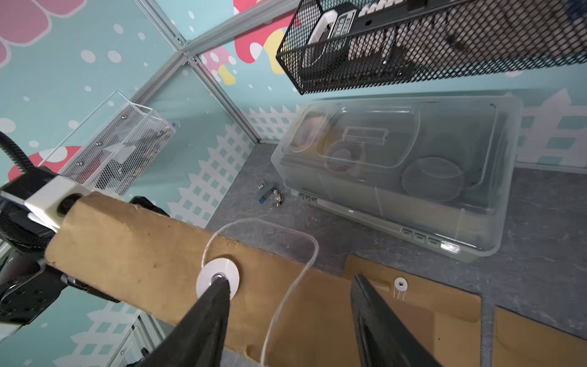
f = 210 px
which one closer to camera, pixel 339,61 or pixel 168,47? Pixel 339,61
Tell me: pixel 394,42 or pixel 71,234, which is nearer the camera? Pixel 71,234
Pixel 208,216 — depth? ~86.5 cm
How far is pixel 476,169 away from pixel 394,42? ~18.7 cm
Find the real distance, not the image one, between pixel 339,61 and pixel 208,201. ~73.4 cm
